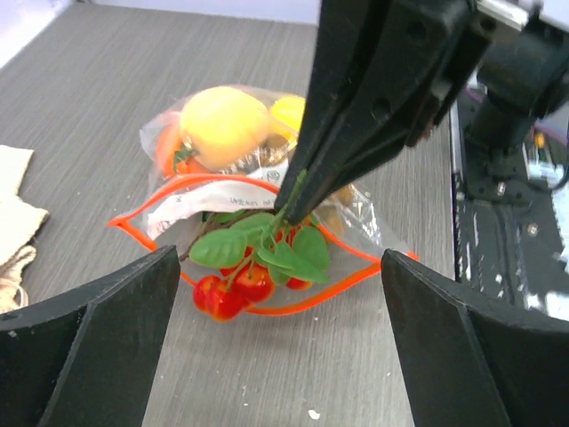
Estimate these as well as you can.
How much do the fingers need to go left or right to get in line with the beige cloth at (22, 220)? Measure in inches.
Around 11.2 in to the left.
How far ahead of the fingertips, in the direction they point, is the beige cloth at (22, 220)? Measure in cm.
15.1 cm forward.
